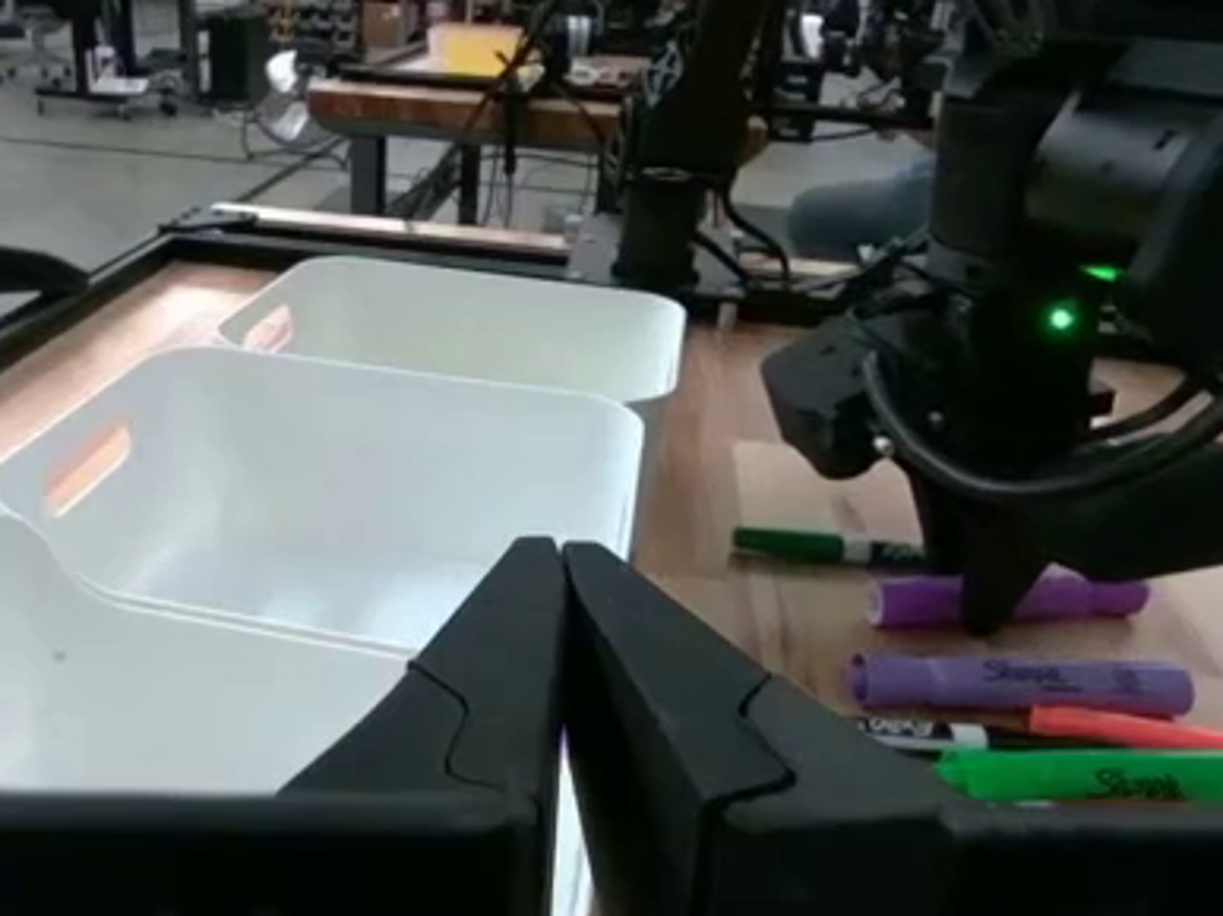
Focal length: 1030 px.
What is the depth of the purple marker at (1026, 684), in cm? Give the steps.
Actual size ≈ 11.9 cm
Endpoints: (848, 678), (1192, 690)
Size in pixels = √((1192 - 848)² + (690 - 678)²) = 344 px
Distance from the camera = focal length × actual size / size in pixels = 1030 × 11.9 / 344 = 35.6 cm
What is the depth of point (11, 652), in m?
0.296
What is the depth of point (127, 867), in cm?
3.4
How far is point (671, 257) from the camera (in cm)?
72.6
